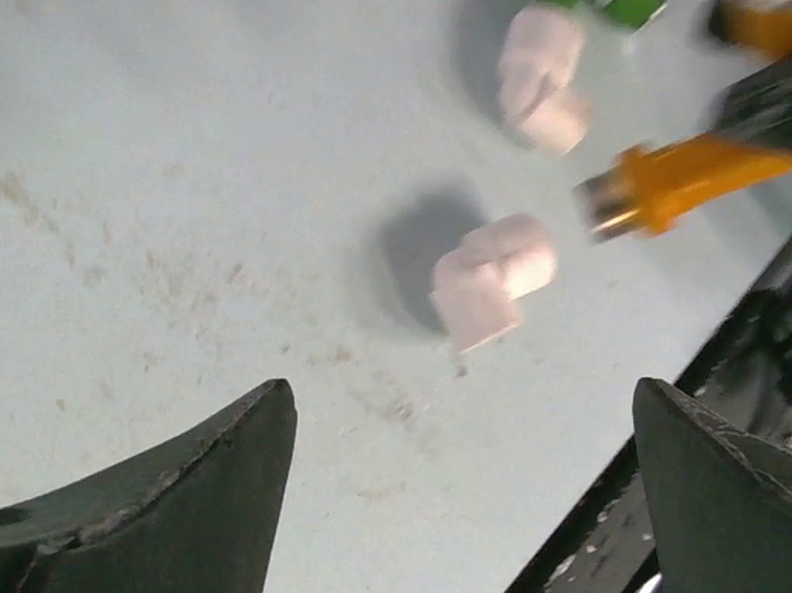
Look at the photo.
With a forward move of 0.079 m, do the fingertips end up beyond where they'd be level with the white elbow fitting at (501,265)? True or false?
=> False
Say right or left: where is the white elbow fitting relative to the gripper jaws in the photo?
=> Right
